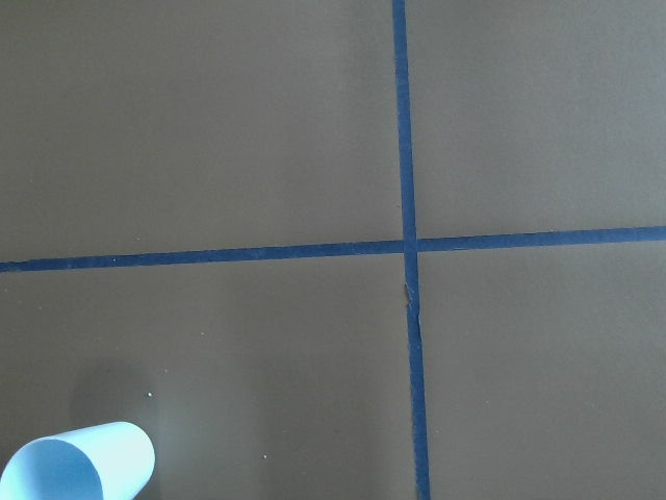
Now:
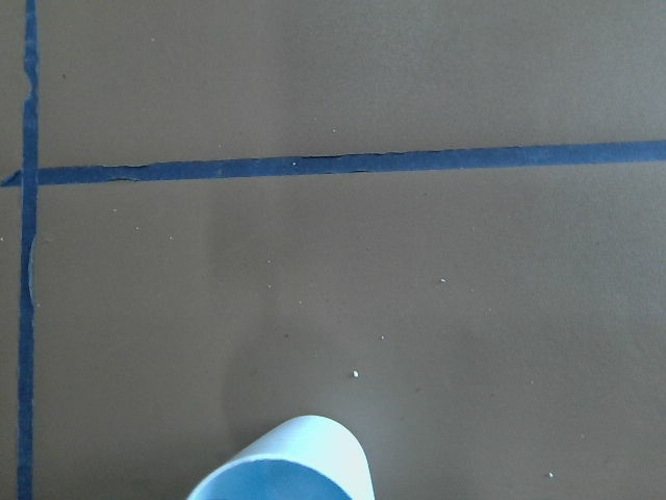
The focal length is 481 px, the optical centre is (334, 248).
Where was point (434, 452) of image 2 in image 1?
[196, 444]
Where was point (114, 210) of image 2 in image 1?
[6, 290]
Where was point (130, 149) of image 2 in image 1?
[16, 251]
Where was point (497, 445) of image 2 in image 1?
[234, 438]
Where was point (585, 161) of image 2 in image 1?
[285, 257]
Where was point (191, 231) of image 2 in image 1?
[52, 303]
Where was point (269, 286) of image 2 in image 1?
[98, 338]
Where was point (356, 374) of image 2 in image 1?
[150, 394]
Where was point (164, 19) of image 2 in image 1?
[38, 167]
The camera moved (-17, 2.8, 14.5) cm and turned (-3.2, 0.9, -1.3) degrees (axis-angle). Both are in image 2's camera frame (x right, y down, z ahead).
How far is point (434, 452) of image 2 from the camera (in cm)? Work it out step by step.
Same point in image 1: (196, 444)
Lens distortion: small
With the camera's turn undone = (196, 444) rotated by (3.2, -0.9, 1.3) degrees = (187, 411)
Shift in x = 187 - 434 = -247 px
Pixels from centre = 187 - 334 = -147 px
Depth = (focal length * move right - pixels from centre * move ahead) / shift = (481 * (-17) - (-147) * 14.5) / (-247) = (-8177 - (-2131.5)) / (-247) = -6045.5 / (-247) = 24.5 cm
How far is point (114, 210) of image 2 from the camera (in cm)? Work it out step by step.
Same point in image 1: (6, 290)
Lens distortion: small
With the camera's turn undone = (6, 290) rotated by (3.2, -0.9, 1.3) degrees = (-5, 256)
Shift in x = -5 - 114 = -119 px
Pixels from centre = -5 - 334 = -339 px
Depth = (focal length * move right - pixels from centre * move ahead) / shift = (481 * (-17) - (-339) * 14.5) / (-119) = (-8177 - (-4915.5)) / (-119) = -3261.5 / (-119) = 27.4 cm
